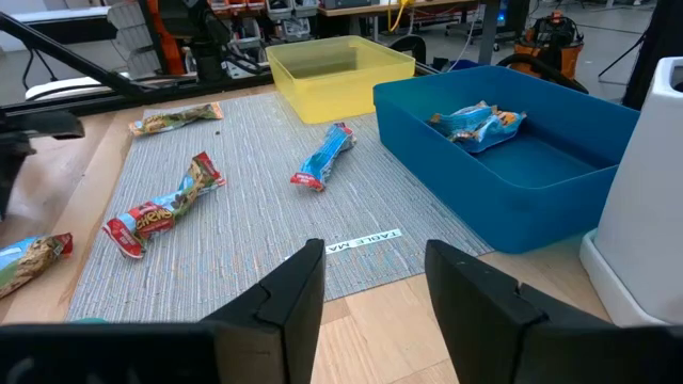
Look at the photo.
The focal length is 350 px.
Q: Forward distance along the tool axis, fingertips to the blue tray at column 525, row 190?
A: 4.6 inches along the approach axis.
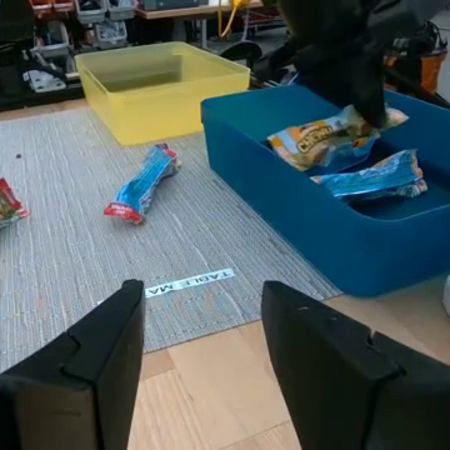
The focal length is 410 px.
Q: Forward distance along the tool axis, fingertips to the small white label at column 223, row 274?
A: 6.7 inches along the approach axis.
